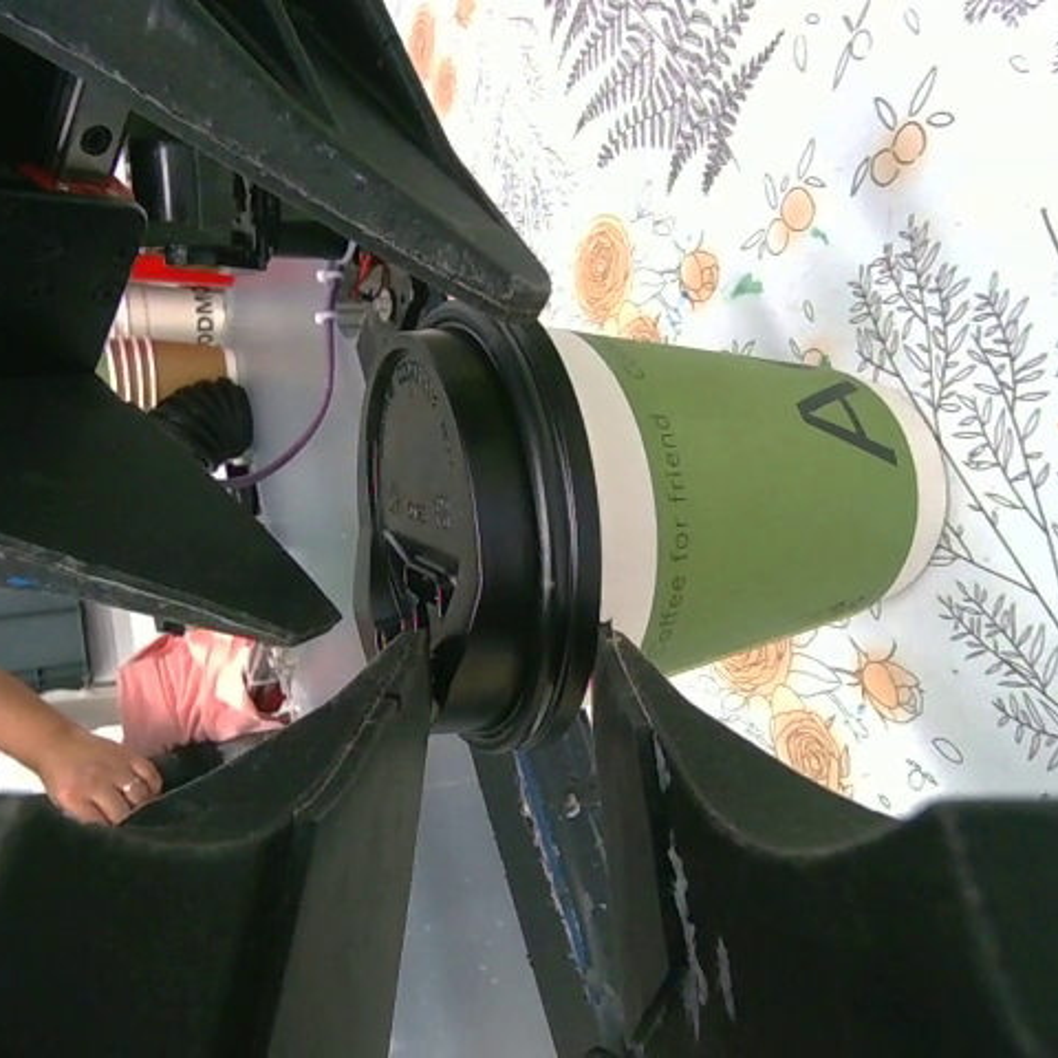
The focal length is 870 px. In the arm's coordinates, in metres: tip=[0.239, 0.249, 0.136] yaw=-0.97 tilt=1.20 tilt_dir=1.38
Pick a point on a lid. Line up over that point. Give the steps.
Lid: pixel (481, 534)
Spot straight below the gripper: (512, 649)
Gap right in the image: about 0.006 m (as if seen from straight overhead; perspective puts the point's pixel left of the landing spot)
Gap up in the image: about 0.021 m
Image right, in the arm's axes = (cos(yaw), sin(yaw)) = (cos(-0.97), sin(-0.97)) = (0.565, -0.825)
Image up, in the arm's axes = (-sin(yaw), cos(yaw)) = (0.825, 0.565)
Move = gap right * image right + gap up * image up = 0.006 * (0.565, -0.825) + 0.021 * (0.825, 0.565) = (0.021, 0.007) m
New position = tip + move = (0.239, 0.249) + (0.021, 0.007) = (0.260, 0.256) m
Length of the move = sqrt(0.021^2 + 0.007^2) = 0.022 m
Lined up already (within 0.02 m)? 0.022 >= 0.02, so no
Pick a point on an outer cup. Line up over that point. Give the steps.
Outer cup: pixel (770, 494)
Spot straight below the gripper: (512, 649)
Gap right in the image: about 0.005 m
Gap up in the image: about 0.025 m
Image right, in the arm's axes = (cos(yaw), sin(yaw)) = (cos(-0.97), sin(-0.97)) = (0.565, -0.825)
Image up, in the arm's axes = (-sin(yaw), cos(yaw)) = (0.825, 0.565)
Move = gap right * image right + gap up * image up = 0.005 * (0.565, -0.825) + 0.025 * (0.825, 0.565) = (0.023, 0.010) m
New position = tip + move = (0.239, 0.249) + (0.023, 0.010) = (0.262, 0.259) m
Length of the move = sqrt(0.023^2 + 0.010^2) = 0.025 m
Lined up already (within 0.02 m)? 0.025 >= 0.02, so no
